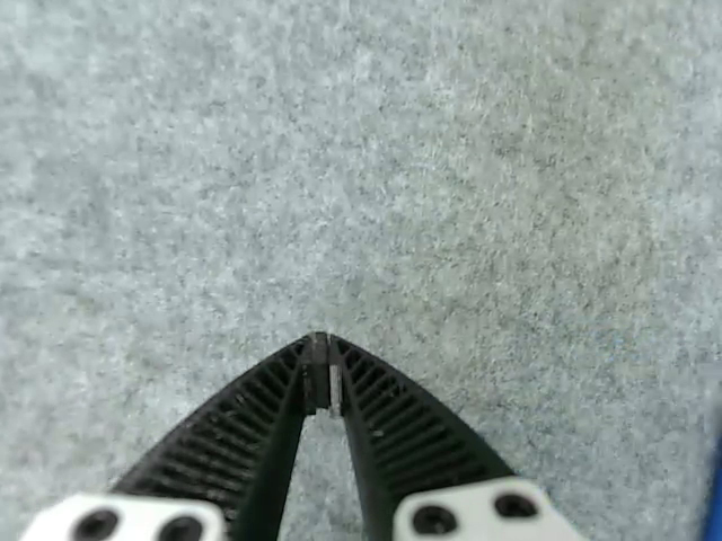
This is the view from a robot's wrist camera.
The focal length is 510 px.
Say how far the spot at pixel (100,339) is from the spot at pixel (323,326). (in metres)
0.053 m.
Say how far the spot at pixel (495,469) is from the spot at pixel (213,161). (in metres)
0.090 m.
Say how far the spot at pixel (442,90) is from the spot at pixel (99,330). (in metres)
0.103 m.
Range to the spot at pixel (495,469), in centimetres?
8.2 cm.
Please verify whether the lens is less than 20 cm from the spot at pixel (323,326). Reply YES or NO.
YES.
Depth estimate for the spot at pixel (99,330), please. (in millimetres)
122 mm.
